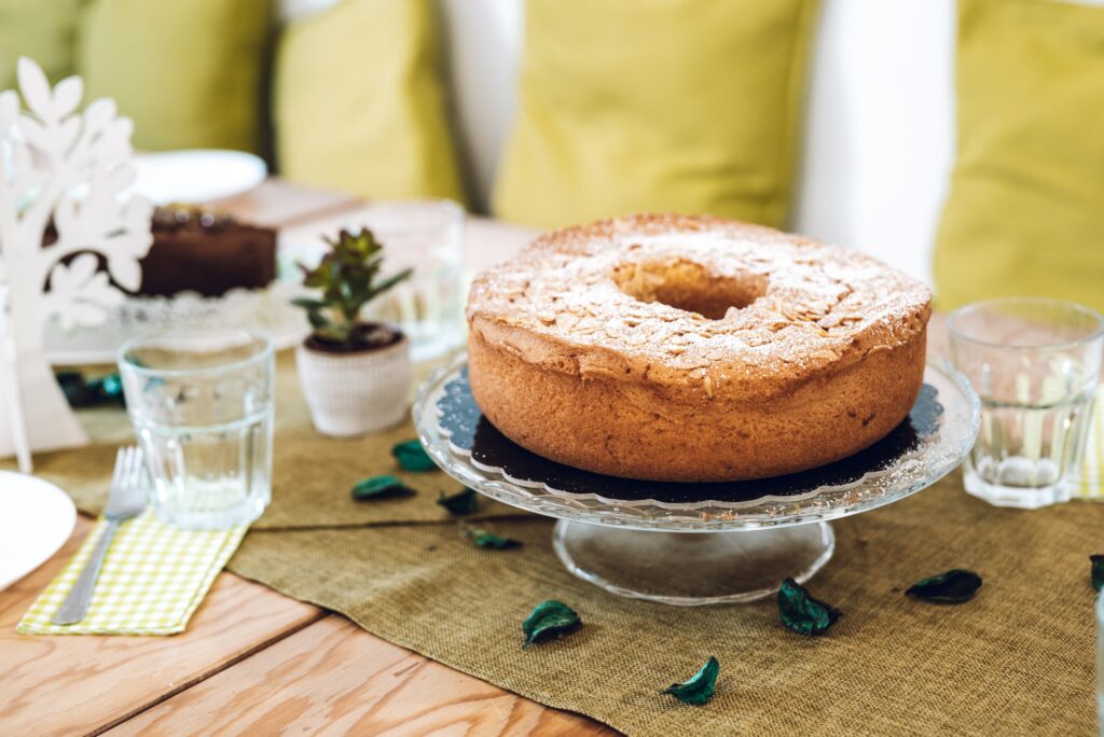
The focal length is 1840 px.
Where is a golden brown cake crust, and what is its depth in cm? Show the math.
Pixel: (695, 348)
Endpoints: (470, 344), (924, 351)
Span in pixels = sqrt((924 - 470)^2 + (351 - 344)^2) = 454 px
Physical span ≈ 24.0 cm
Distance = focal length * physical span / span in pixels = 1840 * 24.0 / 454 = 97.3 cm
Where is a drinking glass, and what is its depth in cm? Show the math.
Pixel: (202, 423)
Endpoints: (187, 331), (222, 527)
Span in pixels = sqrt((222 - 187)^2 + (527 - 331)^2) = 199 px
Physical span ≈ 11.9 cm
Distance = focal length * physical span / span in pixels = 1840 * 11.9 / 199 = 110.0 cm
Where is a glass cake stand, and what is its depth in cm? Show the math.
Pixel: (679, 514)
Endpoints: (450, 474), (966, 453)
Span in pixels = sqrt((966 - 450)^2 + (474 - 453)^2) = 516 px
Physical span ≈ 27.8 cm
Distance = focal length * physical span / span in pixels = 1840 * 27.8 / 516 = 99.1 cm
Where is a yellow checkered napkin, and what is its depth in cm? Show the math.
Pixel: (138, 581)
Endpoints: (16, 629), (246, 527)
Span in pixels = sqrt((246 - 16)^2 + (629 - 527)^2) = 252 px
Physical span ≈ 13.9 cm
Distance = focal length * physical span / span in pixels = 1840 * 13.9 / 252 = 101.5 cm
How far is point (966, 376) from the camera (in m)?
1.079
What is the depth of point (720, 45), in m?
1.632
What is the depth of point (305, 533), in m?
1.073
